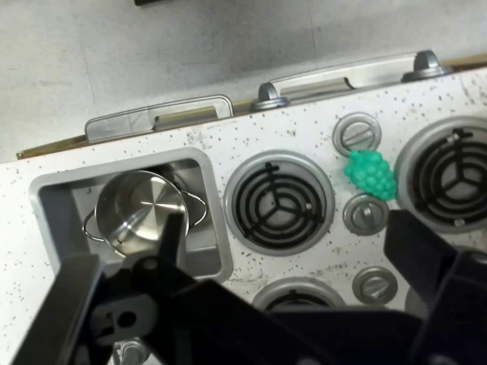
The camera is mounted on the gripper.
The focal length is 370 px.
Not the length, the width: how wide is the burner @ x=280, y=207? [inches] 5.1 inches
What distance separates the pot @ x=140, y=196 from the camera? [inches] 19.8 inches
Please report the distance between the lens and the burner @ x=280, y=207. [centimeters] 45.1 centimeters
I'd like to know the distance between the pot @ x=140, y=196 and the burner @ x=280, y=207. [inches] 7.4 inches
